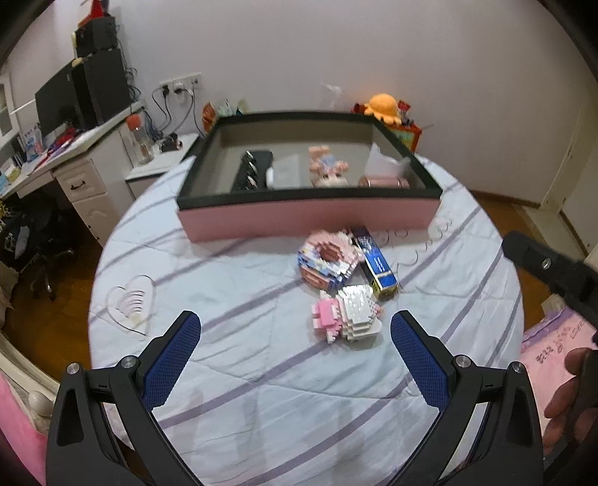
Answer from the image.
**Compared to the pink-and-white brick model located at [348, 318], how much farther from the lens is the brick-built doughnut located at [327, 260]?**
1.8 inches

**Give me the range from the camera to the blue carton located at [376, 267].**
7.9 inches

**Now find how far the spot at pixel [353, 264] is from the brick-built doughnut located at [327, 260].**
1.0 inches

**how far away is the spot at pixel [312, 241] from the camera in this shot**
8.2 inches

